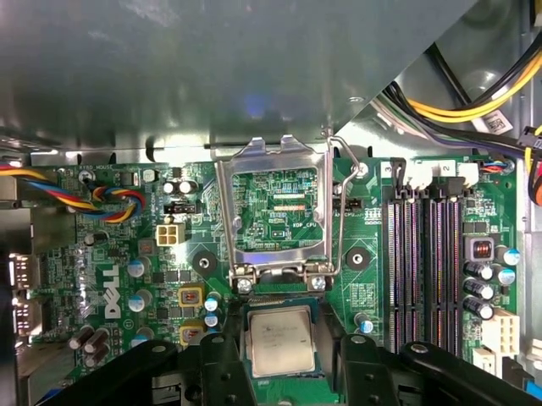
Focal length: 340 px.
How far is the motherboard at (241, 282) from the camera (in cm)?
16.6
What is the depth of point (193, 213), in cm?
16.3
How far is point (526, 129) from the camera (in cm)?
13.5
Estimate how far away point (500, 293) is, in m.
0.167
